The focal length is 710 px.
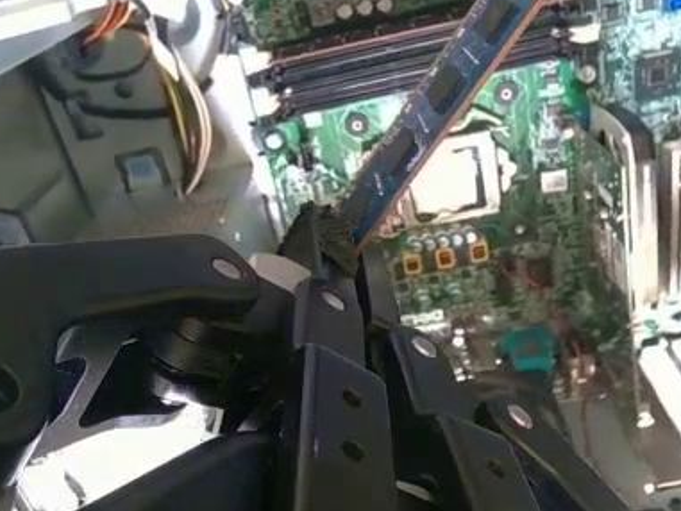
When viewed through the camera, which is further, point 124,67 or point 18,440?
point 124,67

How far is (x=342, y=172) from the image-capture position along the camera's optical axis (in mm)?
376

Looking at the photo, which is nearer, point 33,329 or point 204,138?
point 33,329

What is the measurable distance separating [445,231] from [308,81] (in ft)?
0.366

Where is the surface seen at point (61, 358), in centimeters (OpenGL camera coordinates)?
(-3.5, -1.3, -8.8)

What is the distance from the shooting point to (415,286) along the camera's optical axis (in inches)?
16.03

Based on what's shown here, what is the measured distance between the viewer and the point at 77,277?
0.298 ft

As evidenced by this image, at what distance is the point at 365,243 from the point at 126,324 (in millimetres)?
68

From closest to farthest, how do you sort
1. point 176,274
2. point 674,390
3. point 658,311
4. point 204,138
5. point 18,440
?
point 18,440
point 176,274
point 204,138
point 674,390
point 658,311

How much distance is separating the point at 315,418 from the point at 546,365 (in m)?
0.339

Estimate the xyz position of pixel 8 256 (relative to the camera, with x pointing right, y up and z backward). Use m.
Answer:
(-0.041, 0.000, -0.086)

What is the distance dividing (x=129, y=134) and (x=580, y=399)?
0.284 metres

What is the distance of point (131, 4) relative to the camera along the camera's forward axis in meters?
0.312

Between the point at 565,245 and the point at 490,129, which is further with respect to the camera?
the point at 565,245

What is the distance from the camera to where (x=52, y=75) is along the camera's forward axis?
0.362m

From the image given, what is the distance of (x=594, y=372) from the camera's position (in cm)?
40.1

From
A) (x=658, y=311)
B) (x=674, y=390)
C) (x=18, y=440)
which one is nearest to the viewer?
(x=18, y=440)

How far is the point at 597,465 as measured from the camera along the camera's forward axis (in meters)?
0.340

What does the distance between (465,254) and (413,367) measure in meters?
0.287

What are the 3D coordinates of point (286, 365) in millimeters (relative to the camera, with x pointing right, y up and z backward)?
(-8, -16, -103)

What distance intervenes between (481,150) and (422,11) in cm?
7.6

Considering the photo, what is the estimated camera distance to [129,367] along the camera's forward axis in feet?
0.339

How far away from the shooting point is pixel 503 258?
398 mm
